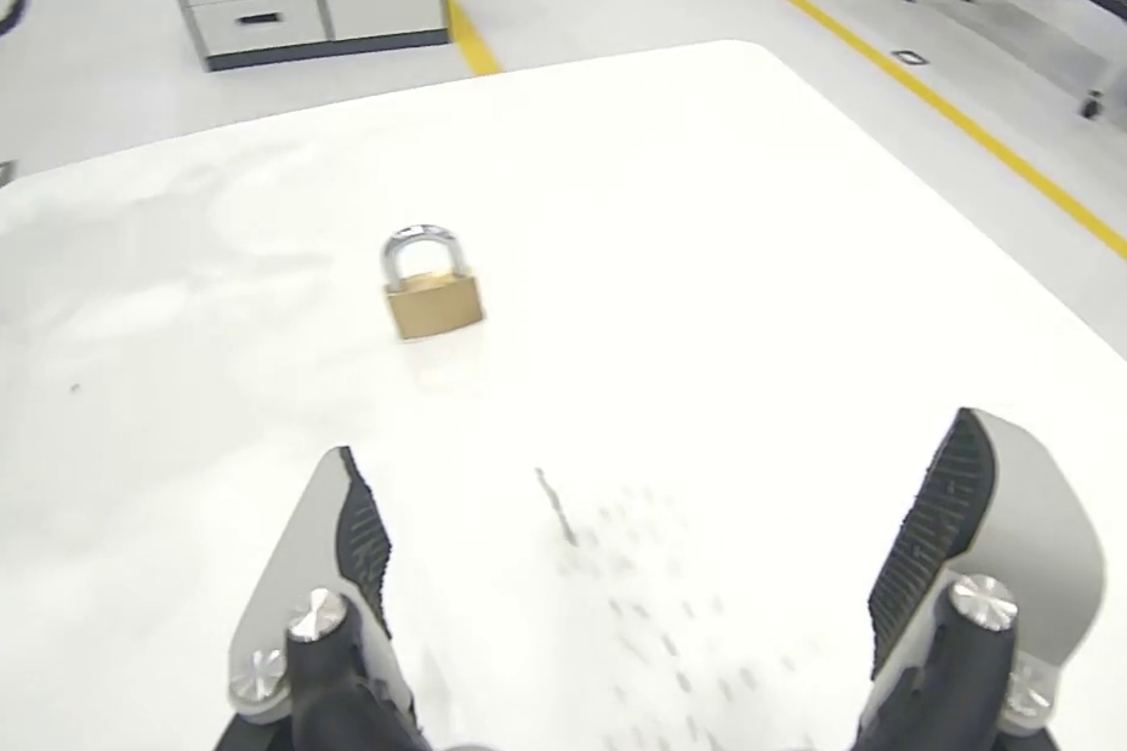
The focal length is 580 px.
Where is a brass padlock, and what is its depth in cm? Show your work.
Pixel: (427, 301)
Edges: (386, 289), (467, 269)
Apparent size = √((467 − 386)² + (289 − 269)²) = 83 px
True size ≈ 4.0 cm
Depth = focal length × true size ÷ apparent size = 580 × 4.0 ÷ 83 = 28.0 cm
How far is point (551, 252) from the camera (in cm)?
34.3
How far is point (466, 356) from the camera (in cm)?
29.6
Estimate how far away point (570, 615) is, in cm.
22.6
